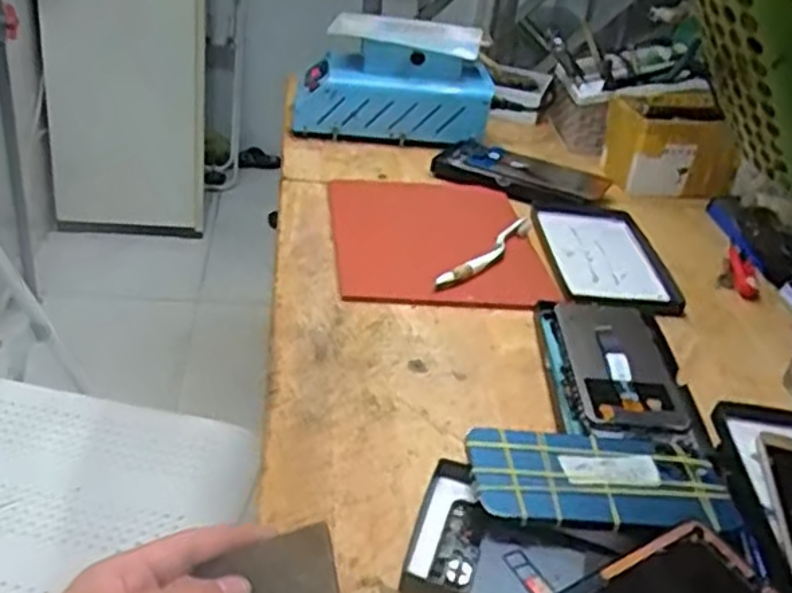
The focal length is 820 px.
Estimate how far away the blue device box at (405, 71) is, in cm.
95.7
